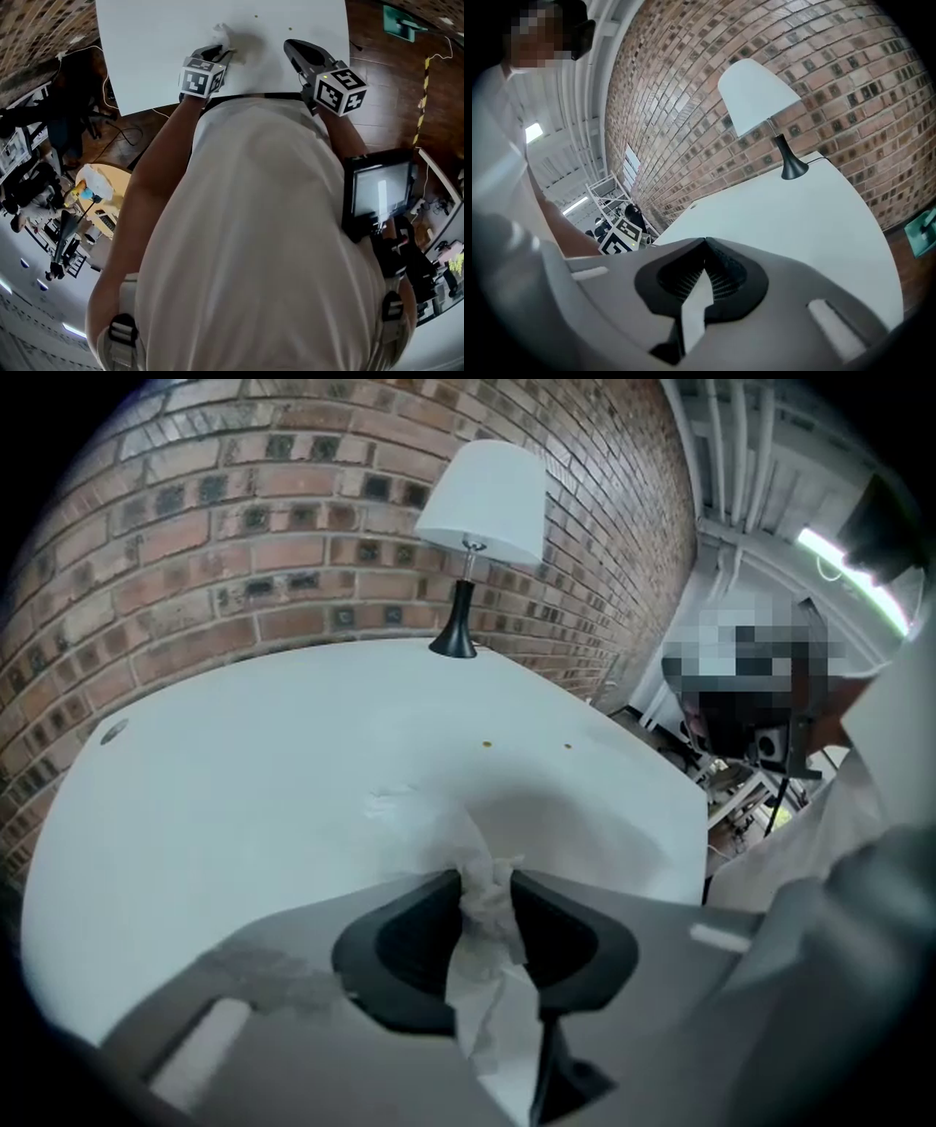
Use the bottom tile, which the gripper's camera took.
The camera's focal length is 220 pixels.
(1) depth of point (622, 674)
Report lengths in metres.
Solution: 1.599 meters
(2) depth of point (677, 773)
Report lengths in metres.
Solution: 0.258 meters
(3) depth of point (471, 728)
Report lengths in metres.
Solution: 0.223 meters
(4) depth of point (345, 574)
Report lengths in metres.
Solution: 0.284 meters
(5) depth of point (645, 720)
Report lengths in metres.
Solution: 2.299 meters
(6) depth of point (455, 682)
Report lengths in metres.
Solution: 0.302 meters
